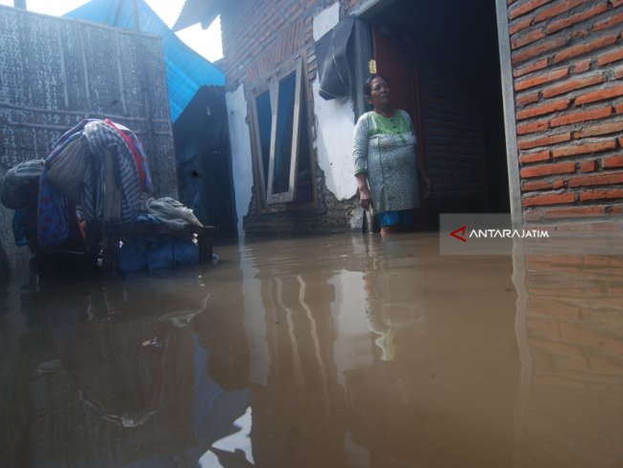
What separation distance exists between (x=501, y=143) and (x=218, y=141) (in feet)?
16.0

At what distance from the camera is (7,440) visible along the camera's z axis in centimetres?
63

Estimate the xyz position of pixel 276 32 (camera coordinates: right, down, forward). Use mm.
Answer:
(-464, -2723, 5607)

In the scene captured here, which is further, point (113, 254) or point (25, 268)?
point (25, 268)

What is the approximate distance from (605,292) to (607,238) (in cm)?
129

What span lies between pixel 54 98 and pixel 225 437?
6739 mm

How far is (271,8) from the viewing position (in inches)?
223

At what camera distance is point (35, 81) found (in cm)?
579

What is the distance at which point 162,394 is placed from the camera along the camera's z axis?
0.76m

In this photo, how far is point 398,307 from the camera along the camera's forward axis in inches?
46.4

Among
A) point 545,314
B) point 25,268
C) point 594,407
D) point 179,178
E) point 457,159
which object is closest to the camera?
point 594,407

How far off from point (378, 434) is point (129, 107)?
7.16 m

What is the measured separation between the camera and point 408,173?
135 inches

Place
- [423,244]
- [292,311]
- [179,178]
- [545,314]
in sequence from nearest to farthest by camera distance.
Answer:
[545,314] → [292,311] → [423,244] → [179,178]

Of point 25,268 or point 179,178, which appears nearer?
point 25,268

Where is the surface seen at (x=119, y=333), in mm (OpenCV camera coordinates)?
(-538, 280, 1173)

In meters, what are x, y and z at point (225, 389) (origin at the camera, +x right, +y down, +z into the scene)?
(-0.16, 0.28, 0.76)

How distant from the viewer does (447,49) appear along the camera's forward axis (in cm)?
482

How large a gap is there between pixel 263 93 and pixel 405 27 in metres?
2.53

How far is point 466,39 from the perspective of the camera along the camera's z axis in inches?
196

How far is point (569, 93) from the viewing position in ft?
8.52

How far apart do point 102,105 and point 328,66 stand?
12.9 feet
